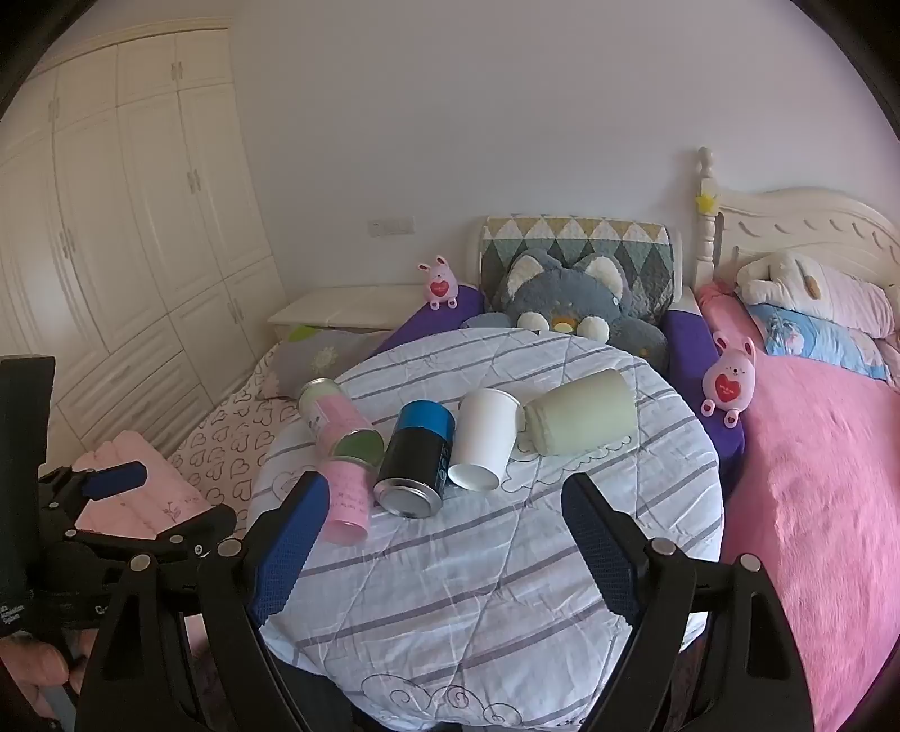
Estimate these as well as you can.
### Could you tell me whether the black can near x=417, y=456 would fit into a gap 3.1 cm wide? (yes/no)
no

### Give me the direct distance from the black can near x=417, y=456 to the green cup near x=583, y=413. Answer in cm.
17 cm

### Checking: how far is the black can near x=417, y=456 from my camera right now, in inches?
About 12 in.

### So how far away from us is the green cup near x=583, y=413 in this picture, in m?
The depth is 0.33 m.

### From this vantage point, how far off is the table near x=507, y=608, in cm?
Maybe 23 cm.

